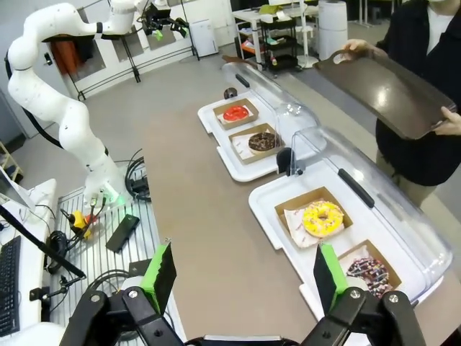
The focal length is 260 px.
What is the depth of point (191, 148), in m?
0.882
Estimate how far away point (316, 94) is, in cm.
265.7
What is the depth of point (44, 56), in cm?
298.6
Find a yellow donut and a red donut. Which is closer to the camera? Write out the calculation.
Yellow donut: at (322, 219), depth ≈ 58.1 cm
Red donut: at (235, 113), depth ≈ 92.1 cm
Compare the depths: 58.1 < 92.1
Answer: yellow donut
